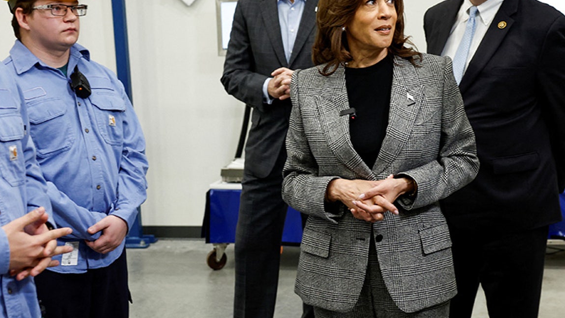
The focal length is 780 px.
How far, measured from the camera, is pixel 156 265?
5.15m

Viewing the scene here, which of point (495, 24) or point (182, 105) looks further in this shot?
point (182, 105)

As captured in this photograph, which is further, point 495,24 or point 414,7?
point 414,7

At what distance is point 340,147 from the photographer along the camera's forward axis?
2108mm

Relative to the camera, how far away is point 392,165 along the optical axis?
83.3 inches

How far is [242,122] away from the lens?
5.46 metres

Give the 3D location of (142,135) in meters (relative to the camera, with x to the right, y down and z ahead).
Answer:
(-0.49, -0.08, 2.79)

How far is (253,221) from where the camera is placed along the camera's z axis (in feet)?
10.7

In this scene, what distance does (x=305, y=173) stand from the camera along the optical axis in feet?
7.45

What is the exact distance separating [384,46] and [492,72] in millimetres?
519

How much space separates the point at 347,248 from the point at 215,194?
2.85m

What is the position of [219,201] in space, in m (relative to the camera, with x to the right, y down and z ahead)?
(-0.39, 0.26, 4.92)

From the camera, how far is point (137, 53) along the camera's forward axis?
5510 mm

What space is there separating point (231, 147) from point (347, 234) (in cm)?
340

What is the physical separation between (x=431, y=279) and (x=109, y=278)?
1.04 meters

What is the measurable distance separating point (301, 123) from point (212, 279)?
2784mm

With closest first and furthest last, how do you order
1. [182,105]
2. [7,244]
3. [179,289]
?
[7,244] → [179,289] → [182,105]

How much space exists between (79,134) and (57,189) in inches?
7.7

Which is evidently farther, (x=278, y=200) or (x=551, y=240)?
(x=551, y=240)

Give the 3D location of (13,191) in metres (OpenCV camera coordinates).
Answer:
(-0.61, 0.07, 1.83)

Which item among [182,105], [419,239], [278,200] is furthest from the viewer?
[182,105]

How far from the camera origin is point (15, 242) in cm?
171

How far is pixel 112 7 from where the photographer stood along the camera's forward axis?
5.34 meters
